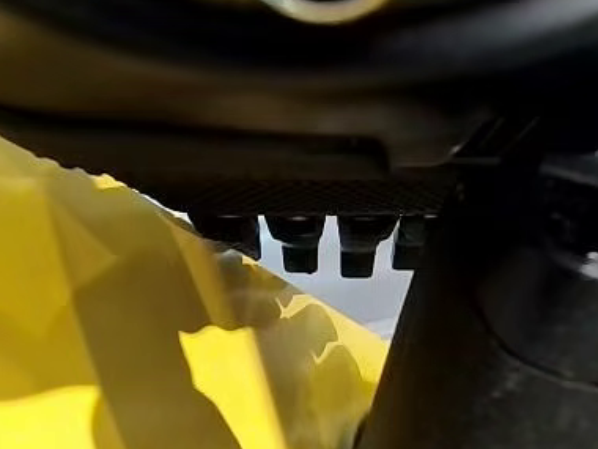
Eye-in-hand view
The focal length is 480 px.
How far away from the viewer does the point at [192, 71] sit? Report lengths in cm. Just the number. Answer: 5.1
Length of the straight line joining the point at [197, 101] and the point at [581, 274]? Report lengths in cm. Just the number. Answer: 4.5
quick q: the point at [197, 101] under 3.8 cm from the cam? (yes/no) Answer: no
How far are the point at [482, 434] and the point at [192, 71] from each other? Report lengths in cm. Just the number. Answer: 5.3
